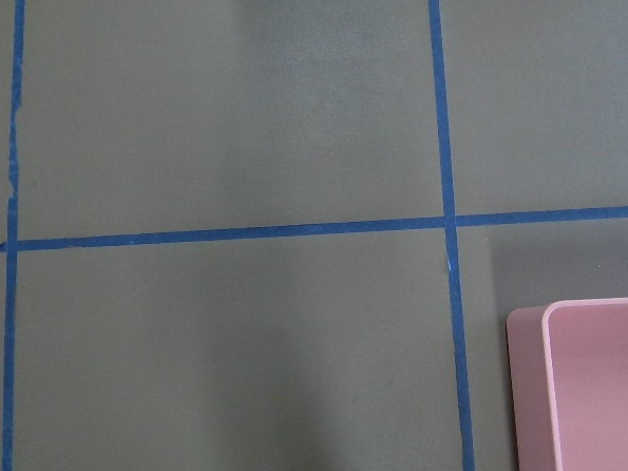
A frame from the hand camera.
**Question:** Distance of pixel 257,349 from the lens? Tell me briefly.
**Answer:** Maybe 43.3 cm.

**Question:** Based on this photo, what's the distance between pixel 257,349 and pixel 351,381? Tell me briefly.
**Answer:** It's about 8.9 cm.

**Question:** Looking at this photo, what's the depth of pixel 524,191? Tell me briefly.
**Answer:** About 43.7 cm.

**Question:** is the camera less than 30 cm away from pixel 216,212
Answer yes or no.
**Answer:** No.

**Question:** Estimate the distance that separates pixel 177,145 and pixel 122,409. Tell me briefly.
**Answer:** approx 24.3 cm

